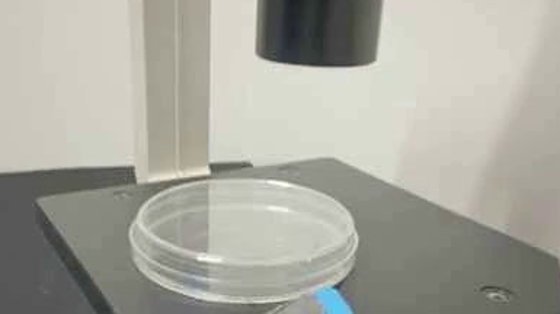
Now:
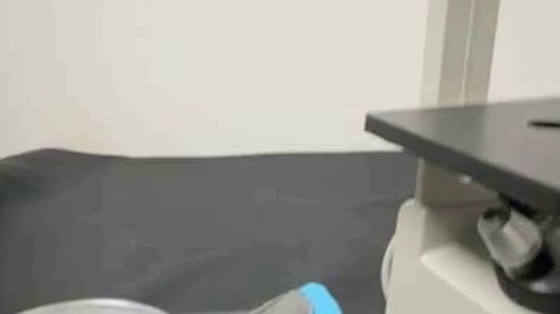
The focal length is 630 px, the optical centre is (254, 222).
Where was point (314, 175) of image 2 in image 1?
hidden
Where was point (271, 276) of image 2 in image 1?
out of view
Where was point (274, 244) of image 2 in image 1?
[16, 301]
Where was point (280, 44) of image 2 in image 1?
[48, 48]
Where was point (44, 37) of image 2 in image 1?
out of view
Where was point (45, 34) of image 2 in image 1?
out of view
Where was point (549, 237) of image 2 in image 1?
out of view
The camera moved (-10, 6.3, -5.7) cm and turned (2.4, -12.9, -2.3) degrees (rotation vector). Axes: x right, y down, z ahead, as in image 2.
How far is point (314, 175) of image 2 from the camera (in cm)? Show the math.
Same point in image 1: hidden, so can't triangulate
Depth ≈ 85.2 cm
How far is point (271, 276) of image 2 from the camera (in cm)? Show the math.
Same point in image 1: out of view, so can't triangulate
Depth ≈ 56.4 cm
